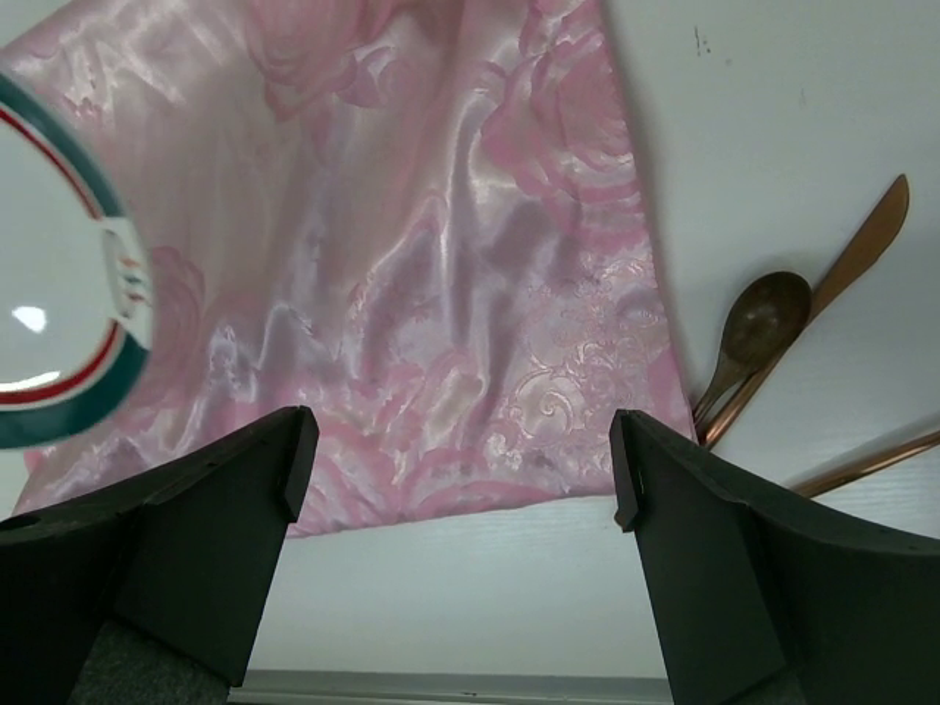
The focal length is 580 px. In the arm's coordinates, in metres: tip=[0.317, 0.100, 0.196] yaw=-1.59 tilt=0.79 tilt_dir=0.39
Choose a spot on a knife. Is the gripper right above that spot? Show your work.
Knife: at (879, 228)
Where the gripper would land: (594, 335)
Gap right in the picture ~ 0.127 m
Gap up in the picture ~ 0.055 m
Picture right, in the arm's axes = (cos(yaw), sin(yaw)) = (cos(-1.59), sin(-1.59)) = (-0.019, -1.000)
Picture up, in the arm's axes = (-sin(yaw), cos(yaw)) = (1.000, -0.019)
Move = gap right * picture right + gap up * picture up = 0.127 * (-0.019, -1.000) + 0.055 * (1.000, -0.019) = (0.053, -0.128) m
Target = tip + move = (0.317, 0.100) + (0.053, -0.128) = (0.370, -0.028) m
Distance to move = sqrt(0.053**2 + (-0.128)**2) = 0.139 m
Lined up (within 0.02 m)? 0.139 >= 0.02, so no
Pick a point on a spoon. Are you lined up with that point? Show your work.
Spoon: at (768, 315)
Where the gripper would land: (594, 335)
Gap right in the picture ~ 0.083 m
Gap up in the picture ~ 0.016 m
Picture right, in the arm's axes = (cos(yaw), sin(yaw)) = (cos(-1.59), sin(-1.59)) = (-0.019, -1.000)
Picture up, in the arm's axes = (-sin(yaw), cos(yaw)) = (1.000, -0.019)
Move = gap right * picture right + gap up * picture up = 0.083 * (-0.019, -1.000) + 0.016 * (1.000, -0.019) = (0.014, -0.083) m
Target = tip + move = (0.317, 0.100) + (0.014, -0.083) = (0.331, 0.017) m
Distance to move = sqrt(0.014**2 + (-0.083)**2) = 0.084 m
Lined up (within 0.02 m)? 0.084 >= 0.02, so no
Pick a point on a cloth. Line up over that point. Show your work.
Cloth: at (384, 199)
Where the gripper would land: (594, 335)
Gap right in the picture ~ -0.116 m
Gap up in the picture ~ 0.073 m
Picture right, in the arm's axes = (cos(yaw), sin(yaw)) = (cos(-1.59), sin(-1.59)) = (-0.019, -1.000)
Picture up, in the arm's axes = (-sin(yaw), cos(yaw)) = (1.000, -0.019)
Move = gap right * picture right + gap up * picture up = -0.116 * (-0.019, -1.000) + 0.073 * (1.000, -0.019) = (0.075, 0.115) m
Target = tip + move = (0.317, 0.100) + (0.075, 0.115) = (0.392, 0.215) m
Distance to move = sqrt(0.075**2 + 0.115**2) = 0.137 m
Lined up to begin with (within 0.02 m)? 0.137 >= 0.02, so no
